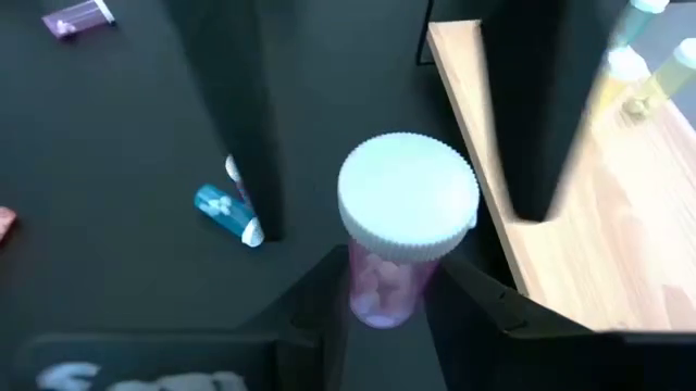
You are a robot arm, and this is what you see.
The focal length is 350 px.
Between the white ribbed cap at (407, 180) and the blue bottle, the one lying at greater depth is the blue bottle.
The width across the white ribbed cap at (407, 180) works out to 2.6 centimetres.
